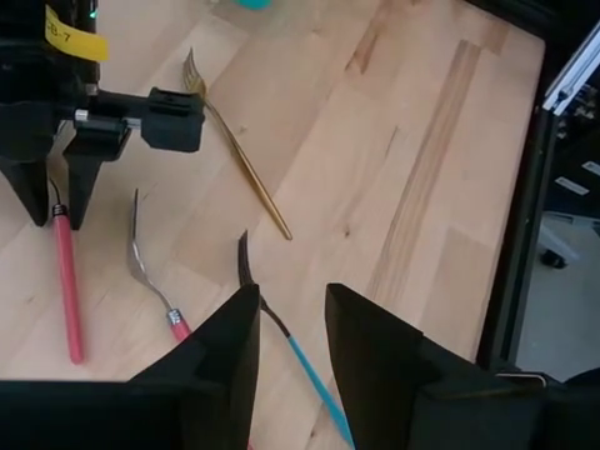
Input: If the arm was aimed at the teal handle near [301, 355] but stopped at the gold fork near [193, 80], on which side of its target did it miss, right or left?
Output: left
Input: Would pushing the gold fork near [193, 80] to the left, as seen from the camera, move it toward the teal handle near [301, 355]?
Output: no
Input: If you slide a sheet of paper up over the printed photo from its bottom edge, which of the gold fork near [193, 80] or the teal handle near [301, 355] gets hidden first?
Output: the teal handle
